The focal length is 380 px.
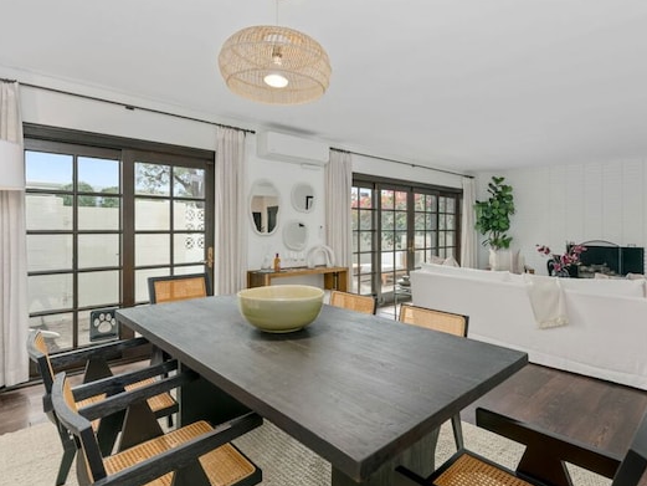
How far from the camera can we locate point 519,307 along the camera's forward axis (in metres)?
3.46

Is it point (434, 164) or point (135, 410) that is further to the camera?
point (434, 164)

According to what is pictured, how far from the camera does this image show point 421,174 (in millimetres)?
6403

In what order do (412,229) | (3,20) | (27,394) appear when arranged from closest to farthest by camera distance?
(3,20) < (27,394) < (412,229)

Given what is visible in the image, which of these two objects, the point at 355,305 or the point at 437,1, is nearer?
the point at 437,1

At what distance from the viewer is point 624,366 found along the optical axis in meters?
2.89

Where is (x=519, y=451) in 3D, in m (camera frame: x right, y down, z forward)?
(1.10, 1.16, 2.07)

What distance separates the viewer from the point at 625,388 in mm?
2847

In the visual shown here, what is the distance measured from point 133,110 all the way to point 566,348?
4385 millimetres

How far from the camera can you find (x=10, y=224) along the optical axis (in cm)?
298

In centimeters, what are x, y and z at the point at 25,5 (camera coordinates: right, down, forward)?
(-161, -129, 219)

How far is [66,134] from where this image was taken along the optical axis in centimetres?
325

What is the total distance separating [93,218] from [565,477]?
3.71 m

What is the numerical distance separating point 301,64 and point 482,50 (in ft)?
4.63

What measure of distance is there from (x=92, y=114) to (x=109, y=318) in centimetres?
177

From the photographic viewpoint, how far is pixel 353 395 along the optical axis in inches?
42.3

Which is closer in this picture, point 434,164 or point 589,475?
point 589,475

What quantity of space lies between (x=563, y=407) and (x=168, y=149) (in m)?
3.94

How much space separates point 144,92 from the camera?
3.46 m

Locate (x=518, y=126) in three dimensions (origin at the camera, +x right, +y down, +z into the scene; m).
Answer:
(2.23, -1.33, 4.20)

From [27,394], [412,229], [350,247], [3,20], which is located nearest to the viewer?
[3,20]

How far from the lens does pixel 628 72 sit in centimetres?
268

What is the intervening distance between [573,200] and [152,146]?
265 inches
